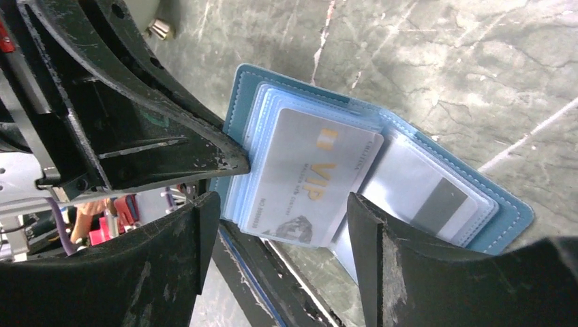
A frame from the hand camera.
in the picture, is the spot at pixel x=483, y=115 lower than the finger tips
No.
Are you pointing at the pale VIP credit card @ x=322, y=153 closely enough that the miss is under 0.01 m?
No.
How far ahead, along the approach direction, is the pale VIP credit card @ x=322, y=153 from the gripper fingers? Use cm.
That'd be 1.8 cm.
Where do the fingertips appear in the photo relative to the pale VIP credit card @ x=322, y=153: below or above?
The fingertips appear below the pale VIP credit card @ x=322, y=153 in the photo.
